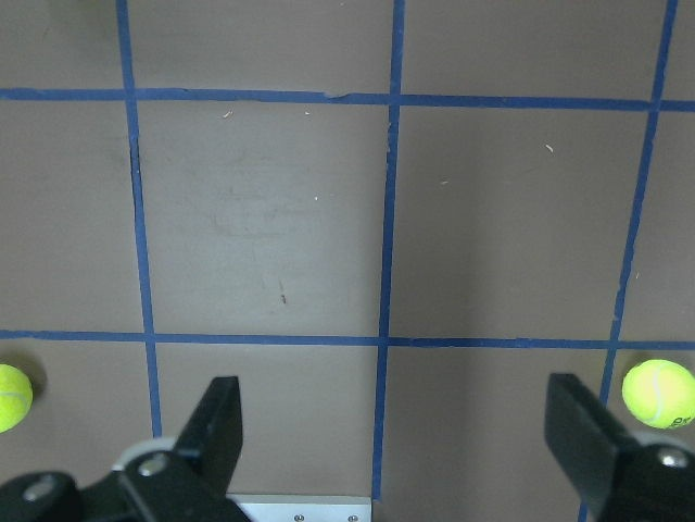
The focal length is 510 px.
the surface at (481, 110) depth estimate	46.6 centimeters
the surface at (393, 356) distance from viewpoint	53.0 centimeters
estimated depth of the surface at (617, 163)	48.1 centimeters
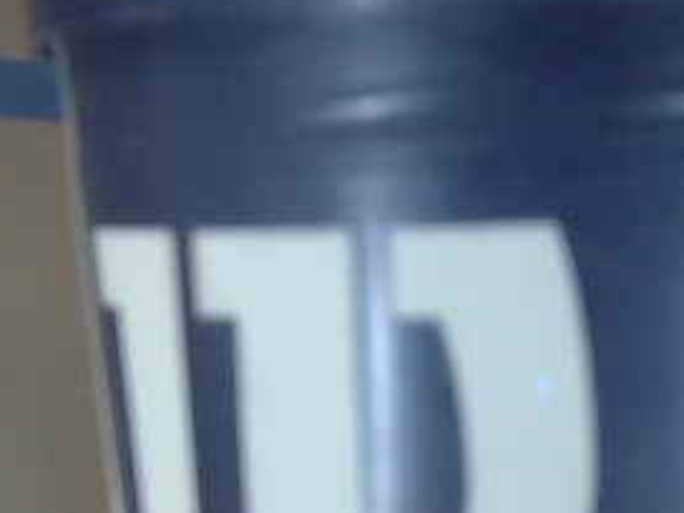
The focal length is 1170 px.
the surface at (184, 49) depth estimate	13.8 centimeters
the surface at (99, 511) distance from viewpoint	22.4 centimeters
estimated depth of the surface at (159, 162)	14.3 centimeters
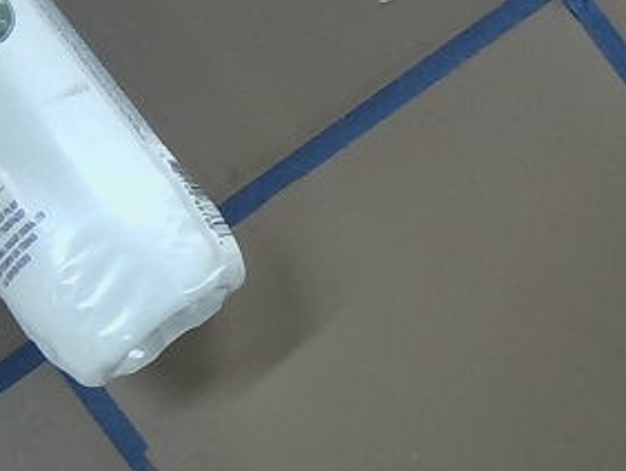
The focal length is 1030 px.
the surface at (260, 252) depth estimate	39.7 centimeters
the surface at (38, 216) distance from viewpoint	32.6 centimeters
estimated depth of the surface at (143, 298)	32.5 centimeters
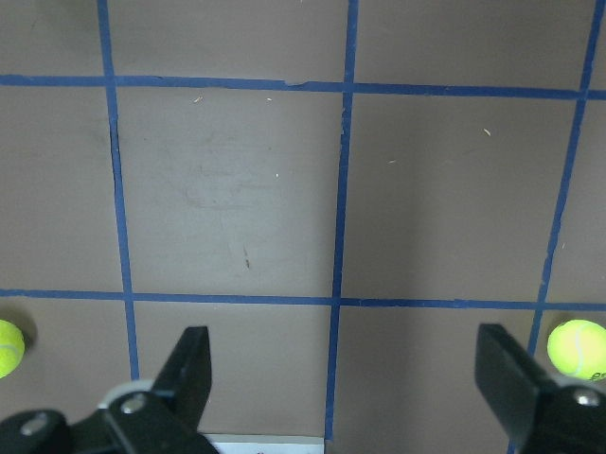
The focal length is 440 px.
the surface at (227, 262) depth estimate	50.0 centimeters
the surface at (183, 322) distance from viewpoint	52.1 centimeters
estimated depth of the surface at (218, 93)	44.8 centimeters
